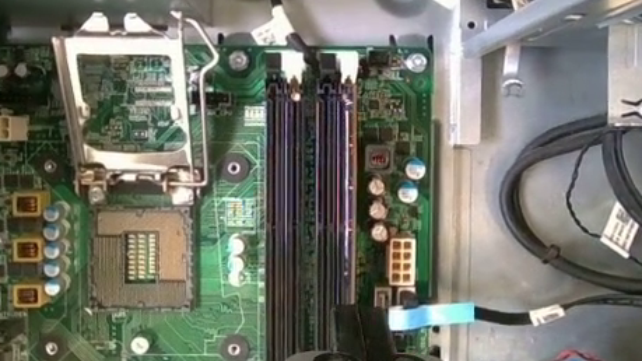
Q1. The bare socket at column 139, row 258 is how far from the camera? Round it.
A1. 23 centimetres or so.

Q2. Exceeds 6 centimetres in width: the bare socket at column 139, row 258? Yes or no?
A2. No

